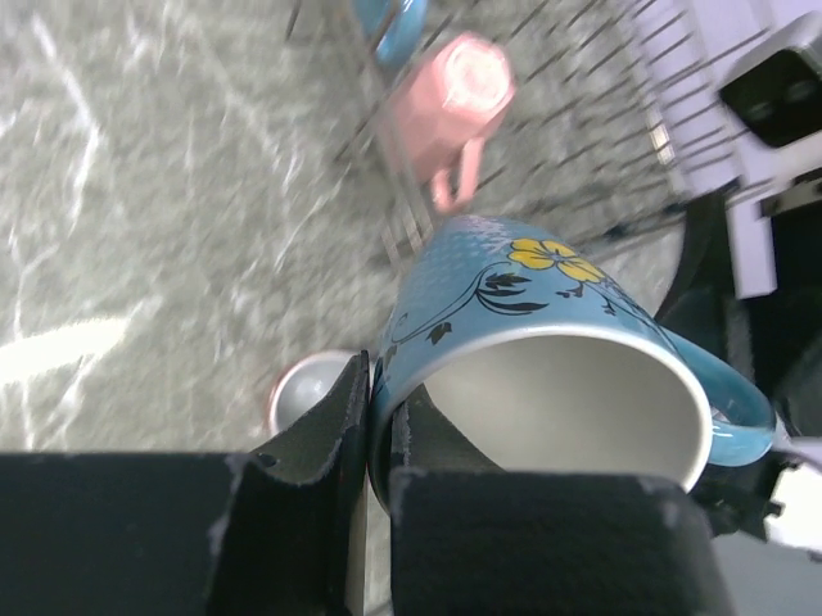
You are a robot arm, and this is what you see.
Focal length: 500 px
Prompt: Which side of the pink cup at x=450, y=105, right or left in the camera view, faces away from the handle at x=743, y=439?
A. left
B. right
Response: A

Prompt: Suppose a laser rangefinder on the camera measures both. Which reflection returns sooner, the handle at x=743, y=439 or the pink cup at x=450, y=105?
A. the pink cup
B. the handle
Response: B

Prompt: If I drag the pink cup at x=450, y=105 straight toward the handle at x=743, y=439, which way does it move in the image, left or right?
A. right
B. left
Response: A

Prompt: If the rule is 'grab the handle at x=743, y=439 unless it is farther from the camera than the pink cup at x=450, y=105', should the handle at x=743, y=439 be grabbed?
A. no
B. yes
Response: B

